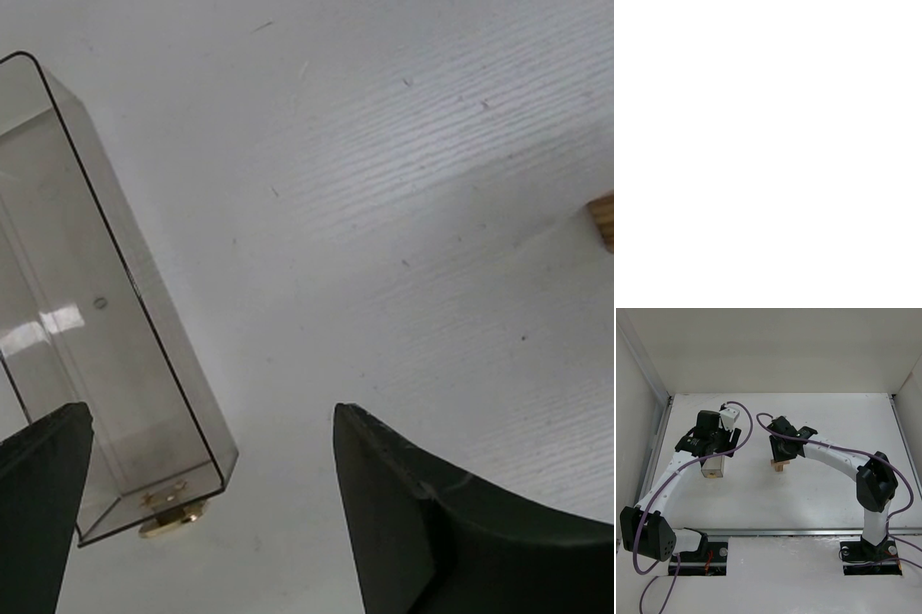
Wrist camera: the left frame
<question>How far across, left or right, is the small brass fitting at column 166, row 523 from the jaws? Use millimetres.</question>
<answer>left 26 millimetres</answer>
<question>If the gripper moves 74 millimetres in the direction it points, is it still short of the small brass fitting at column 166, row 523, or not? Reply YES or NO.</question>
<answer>NO</answer>
